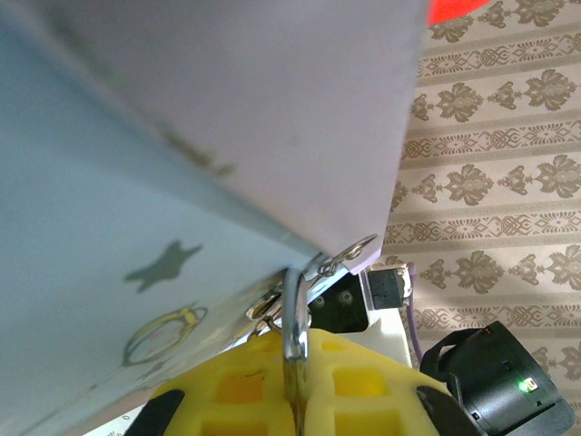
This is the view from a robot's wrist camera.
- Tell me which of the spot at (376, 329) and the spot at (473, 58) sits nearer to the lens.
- The spot at (376, 329) is nearer the lens.
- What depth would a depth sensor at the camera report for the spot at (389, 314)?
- 20.9 centimeters, roughly.
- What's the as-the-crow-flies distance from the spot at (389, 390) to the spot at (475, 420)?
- About 19.8 centimeters, straight-line.
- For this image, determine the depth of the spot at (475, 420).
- About 21.3 centimeters from the camera.
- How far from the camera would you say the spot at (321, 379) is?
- The depth is 6.7 centimeters.
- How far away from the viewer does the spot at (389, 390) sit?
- 6.3 centimeters, roughly.
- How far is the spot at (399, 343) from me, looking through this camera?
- Roughly 20.6 centimeters from the viewpoint.
